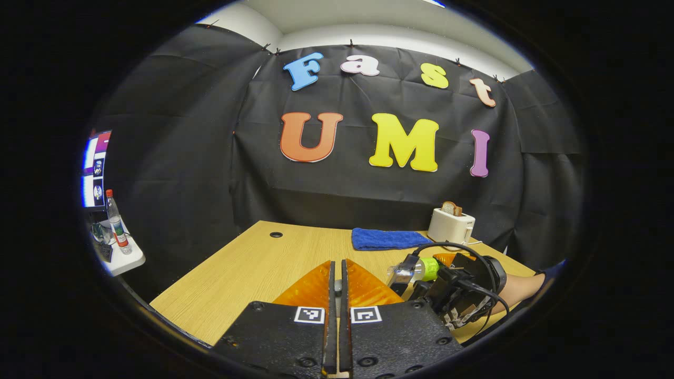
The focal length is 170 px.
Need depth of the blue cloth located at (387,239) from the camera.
59.8 cm

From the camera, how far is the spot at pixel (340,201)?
73.4 cm

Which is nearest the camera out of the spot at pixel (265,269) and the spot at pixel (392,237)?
the spot at pixel (265,269)

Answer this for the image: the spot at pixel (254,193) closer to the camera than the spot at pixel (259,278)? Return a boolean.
false

